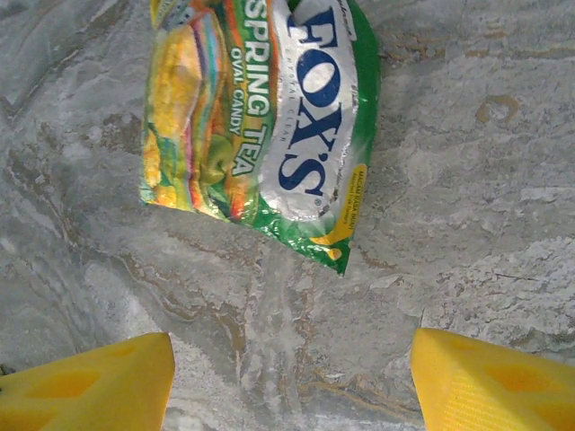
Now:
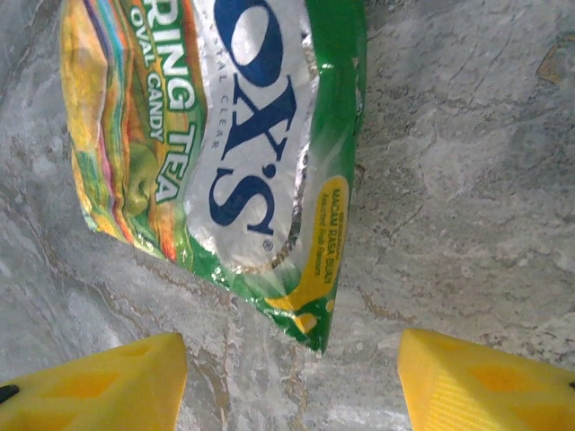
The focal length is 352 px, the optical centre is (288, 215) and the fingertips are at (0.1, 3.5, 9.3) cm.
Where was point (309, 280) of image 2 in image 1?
[340, 226]
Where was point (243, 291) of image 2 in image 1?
[294, 234]
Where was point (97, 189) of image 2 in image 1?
[174, 166]
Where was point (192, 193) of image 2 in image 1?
[265, 169]
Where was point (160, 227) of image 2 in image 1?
[234, 192]
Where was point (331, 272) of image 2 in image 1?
[354, 222]
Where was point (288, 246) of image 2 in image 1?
[330, 203]
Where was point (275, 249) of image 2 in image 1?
[322, 204]
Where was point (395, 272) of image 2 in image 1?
[385, 235]
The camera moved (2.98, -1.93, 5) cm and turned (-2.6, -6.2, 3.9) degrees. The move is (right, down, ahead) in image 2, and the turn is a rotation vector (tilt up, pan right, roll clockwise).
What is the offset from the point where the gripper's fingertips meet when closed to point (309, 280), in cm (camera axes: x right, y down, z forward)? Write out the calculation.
Match in image 1: (340, 226)
Lens distortion: small
Corrected for the turn = (340, 226) rotated by (2.6, 6.2, -3.9) degrees = (380, 205)
Shift in y = 205 − 280 = -75 px
Pixels from centre = 205 − 215 = -10 px
Depth = (focal length × move down − pixels from centre × move ahead) / shift = (352 × (-1.93) − (-10) × 5) / (-75) = (-679.36 − (-50)) / (-75) = -629.36 / (-75) = 8.4 cm
Right of the camera = (x − centre x) × depth / focal length = (309 − 288) × 8.4 / 352 = 0.5 cm
Down from the camera = (y − centre y) × depth / focal length = (280 − 215) × 8.4 / 352 = 1.6 cm
Offset = (right, down, depth) − fingertips = (0.5, 1.6, 8.4) − (0.1, 3.5, 9.3) = (0.4, -1.9, -0.9) cm
Is that point where the fingertips would close? no
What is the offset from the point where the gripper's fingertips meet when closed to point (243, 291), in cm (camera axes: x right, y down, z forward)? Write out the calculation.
Match in image 1: (294, 234)
Lens distortion: small
Corrected for the turn = (294, 234) rotated by (2.6, 6.2, -3.9) degrees = (333, 216)
Shift in x = 333 − 243 = 90 px
Pixels from centre = 333 − 288 = 45 px
Depth = (focal length × move right − pixels from centre × move ahead) / shift = (352 × 2.98 − 45 × 5) / 90 = (1048.96 − 225) / 90 = 823.96 / 90 = 9.2 cm
Right of the camera = (x − centre x) × depth / focal length = (243 − 288) × 9.2 / 352 = -1.2 cm
Down from the camera = (y − centre y) × depth / focal length = (291 − 215) × 9.2 / 352 = 2.0 cm
Offset = (right, down, depth) − fingertips = (-1.2, 2.0, 9.2) − (0.1, 3.5, 9.3) = (-1.3, -1.5, -0.1) cm
Is that point where the fingertips would close? maybe
